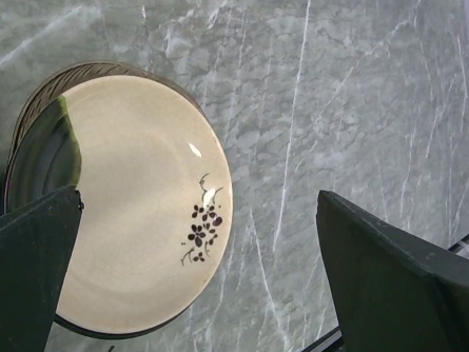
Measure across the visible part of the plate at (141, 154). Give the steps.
True size ≈ 15.1 cm
Edges: (72, 88), (178, 314)
Size in the image = √((178 - 72)² + (314 - 88)²) = 250 px
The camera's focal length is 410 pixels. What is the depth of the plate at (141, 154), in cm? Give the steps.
Distance = focal length × true size / size in the image = 410 × 15.1 / 250 = 24.8 cm
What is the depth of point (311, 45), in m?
0.41
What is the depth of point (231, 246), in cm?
33.9
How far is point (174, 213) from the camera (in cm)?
27.9
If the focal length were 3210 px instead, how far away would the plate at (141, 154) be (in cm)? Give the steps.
Distance = focal length × true size / size in the image = 3210 × 15.1 / 250 = 193.9 cm
